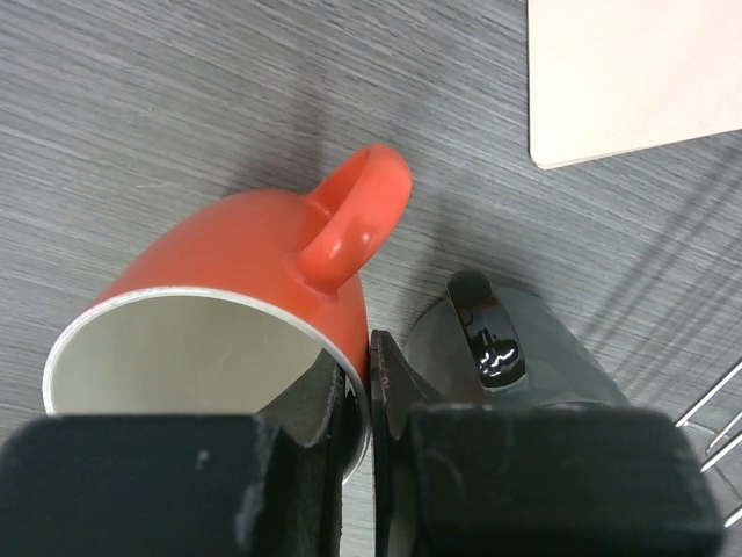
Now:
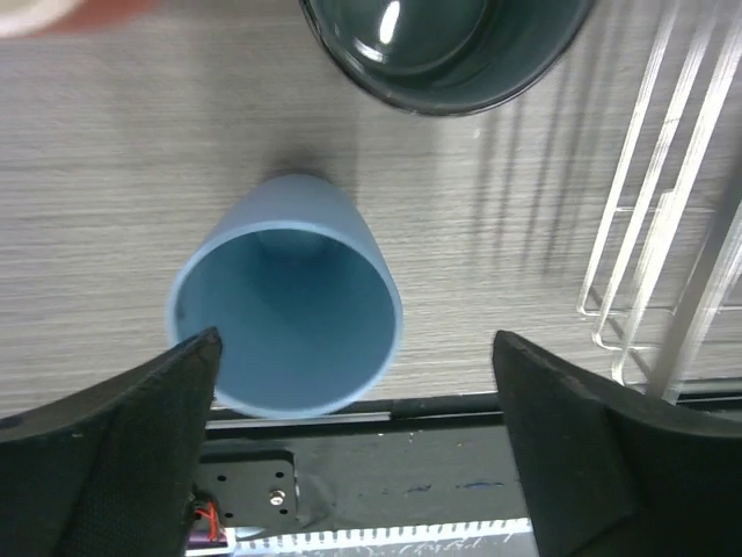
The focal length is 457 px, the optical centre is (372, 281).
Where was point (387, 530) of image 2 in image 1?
out of view
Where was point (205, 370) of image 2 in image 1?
on the gripper
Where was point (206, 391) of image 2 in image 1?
on the gripper
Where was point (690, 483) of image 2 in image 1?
on the gripper
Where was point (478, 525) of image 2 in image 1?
out of view
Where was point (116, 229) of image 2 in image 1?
hidden
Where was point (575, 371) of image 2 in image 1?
on the gripper
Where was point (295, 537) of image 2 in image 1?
out of view
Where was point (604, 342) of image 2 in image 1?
out of view
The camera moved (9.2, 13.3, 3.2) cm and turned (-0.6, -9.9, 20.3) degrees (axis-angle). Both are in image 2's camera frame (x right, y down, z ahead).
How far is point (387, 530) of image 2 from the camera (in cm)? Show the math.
Same point in image 1: out of view, so can't triangulate
Depth by eye: about 37.2 cm
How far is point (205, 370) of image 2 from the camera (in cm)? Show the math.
Same point in image 1: it moves with the camera, so can't triangulate
Depth by eye: about 13.2 cm
